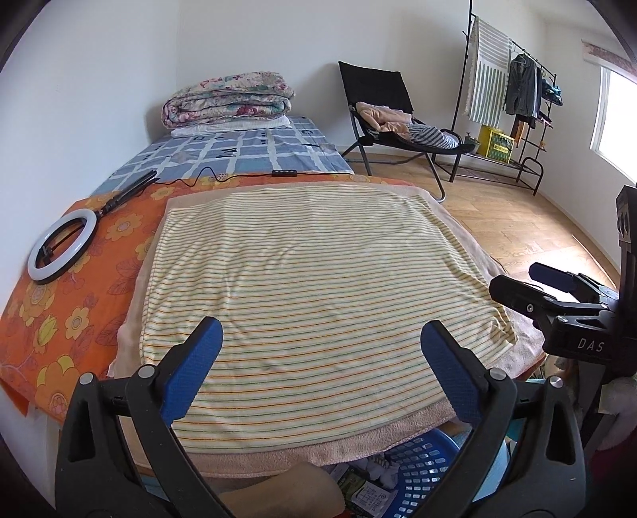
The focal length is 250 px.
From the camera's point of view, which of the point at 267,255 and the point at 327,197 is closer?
the point at 267,255

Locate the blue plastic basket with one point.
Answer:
[422,470]

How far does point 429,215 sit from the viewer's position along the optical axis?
1.715 ft

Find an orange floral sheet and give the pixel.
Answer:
(80, 287)

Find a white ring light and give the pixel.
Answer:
[62,247]

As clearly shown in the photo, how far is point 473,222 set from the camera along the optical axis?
1.206 metres

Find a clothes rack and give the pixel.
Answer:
(514, 92)

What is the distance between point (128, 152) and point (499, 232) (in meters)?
2.056

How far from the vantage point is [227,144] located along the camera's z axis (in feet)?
3.082

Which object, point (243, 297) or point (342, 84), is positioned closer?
point (243, 297)

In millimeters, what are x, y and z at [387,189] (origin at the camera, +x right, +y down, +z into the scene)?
(175, -159, 597)

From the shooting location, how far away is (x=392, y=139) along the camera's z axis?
3.234ft

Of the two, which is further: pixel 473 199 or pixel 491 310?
pixel 473 199

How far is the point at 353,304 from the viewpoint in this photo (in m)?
0.314

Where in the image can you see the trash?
[368,478]

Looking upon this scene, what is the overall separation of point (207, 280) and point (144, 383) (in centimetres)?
27.9

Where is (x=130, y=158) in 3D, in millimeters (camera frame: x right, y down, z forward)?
(-935, -460, 887)

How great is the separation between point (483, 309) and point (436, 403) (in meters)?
0.184

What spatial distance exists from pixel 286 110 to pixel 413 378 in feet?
4.448

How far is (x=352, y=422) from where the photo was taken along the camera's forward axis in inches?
7.85

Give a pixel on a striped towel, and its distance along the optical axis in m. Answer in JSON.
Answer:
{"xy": [319, 287], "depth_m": 0.333}

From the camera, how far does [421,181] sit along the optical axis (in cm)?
156.5

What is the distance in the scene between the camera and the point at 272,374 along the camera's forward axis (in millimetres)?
233
